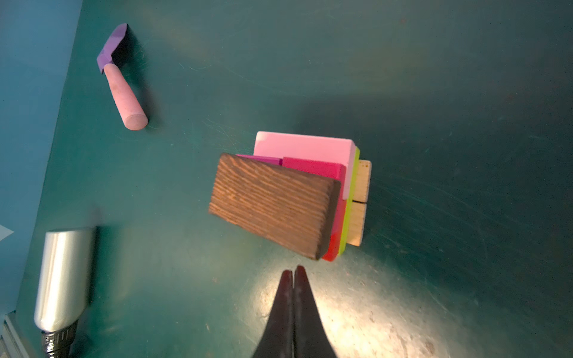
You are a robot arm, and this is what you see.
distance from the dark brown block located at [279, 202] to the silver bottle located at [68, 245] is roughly 34cm
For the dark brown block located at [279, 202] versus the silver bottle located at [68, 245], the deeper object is the silver bottle.
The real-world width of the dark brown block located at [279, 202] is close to 3cm.
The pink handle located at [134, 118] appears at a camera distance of 25cm.
